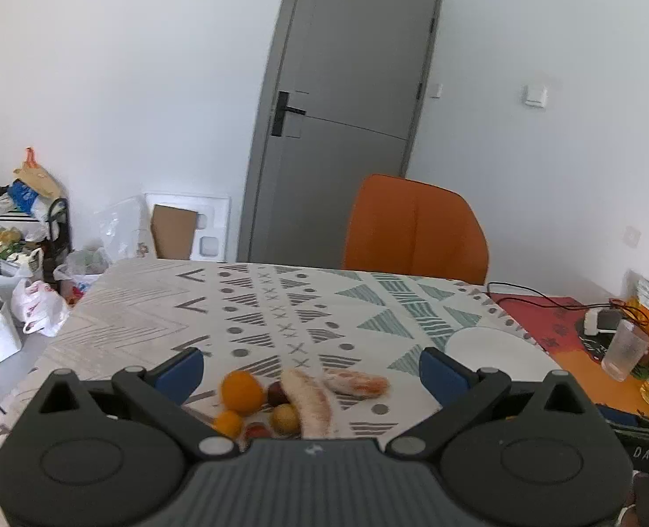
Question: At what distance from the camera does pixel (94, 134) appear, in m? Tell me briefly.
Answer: Depth: 1.28 metres.

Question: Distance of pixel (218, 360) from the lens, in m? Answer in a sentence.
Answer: I'd estimate 0.31 metres.

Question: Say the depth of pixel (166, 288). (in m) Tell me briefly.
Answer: Maybe 0.42 metres.

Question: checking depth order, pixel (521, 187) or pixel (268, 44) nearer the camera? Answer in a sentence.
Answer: Pixel (521, 187) is in front.

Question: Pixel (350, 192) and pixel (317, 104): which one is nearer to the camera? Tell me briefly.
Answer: Pixel (317, 104).

